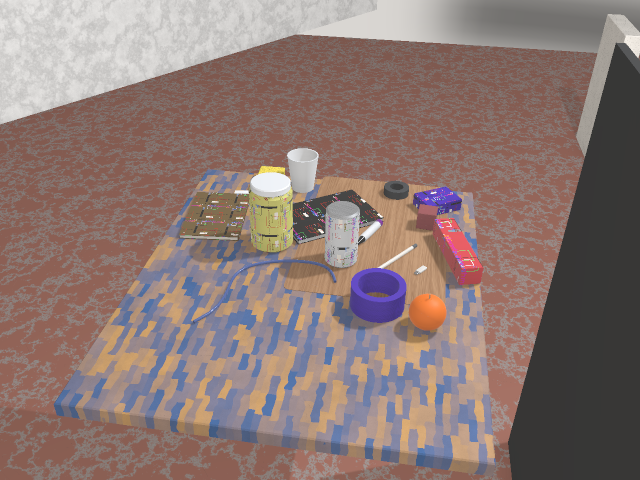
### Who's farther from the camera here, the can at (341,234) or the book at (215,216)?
The book

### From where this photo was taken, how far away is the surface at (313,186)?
1.56 meters

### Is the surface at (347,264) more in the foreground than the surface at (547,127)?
Yep

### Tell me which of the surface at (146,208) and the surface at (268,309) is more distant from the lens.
The surface at (146,208)

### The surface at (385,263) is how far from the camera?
1.29 meters

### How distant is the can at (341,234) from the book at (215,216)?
0.34 meters

